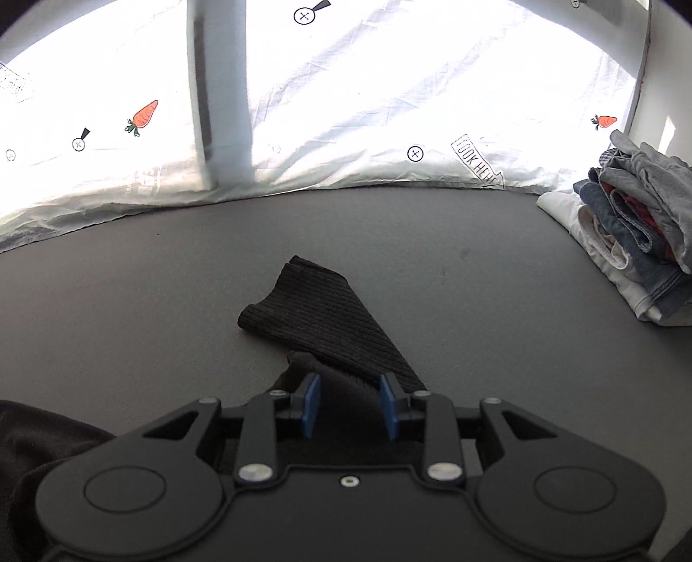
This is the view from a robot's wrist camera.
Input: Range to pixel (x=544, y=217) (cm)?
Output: 47.9 centimeters.
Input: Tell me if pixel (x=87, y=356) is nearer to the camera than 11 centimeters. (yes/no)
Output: no
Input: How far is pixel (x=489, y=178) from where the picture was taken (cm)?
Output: Maybe 52.9 centimeters.
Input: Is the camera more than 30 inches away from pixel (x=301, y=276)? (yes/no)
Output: no
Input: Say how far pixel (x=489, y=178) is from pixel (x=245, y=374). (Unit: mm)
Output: About 524 millimeters.
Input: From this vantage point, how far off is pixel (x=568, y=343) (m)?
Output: 0.278 meters from the camera.
